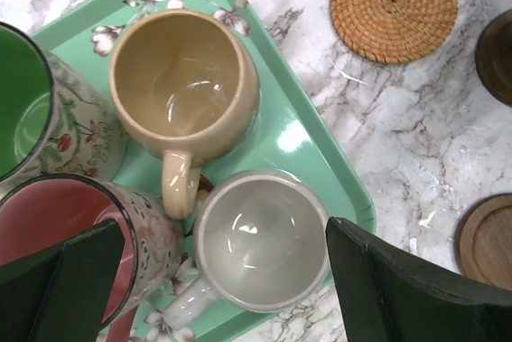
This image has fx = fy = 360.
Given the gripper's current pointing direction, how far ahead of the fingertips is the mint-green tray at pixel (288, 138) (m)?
0.137 m

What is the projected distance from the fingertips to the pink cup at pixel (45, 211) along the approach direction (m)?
0.039 m

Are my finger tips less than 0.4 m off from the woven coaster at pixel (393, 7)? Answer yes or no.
yes

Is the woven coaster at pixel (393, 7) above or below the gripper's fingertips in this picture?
above

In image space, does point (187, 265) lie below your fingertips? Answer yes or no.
yes

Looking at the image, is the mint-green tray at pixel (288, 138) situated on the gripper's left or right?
right

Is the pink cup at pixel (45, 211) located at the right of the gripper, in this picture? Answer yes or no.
no

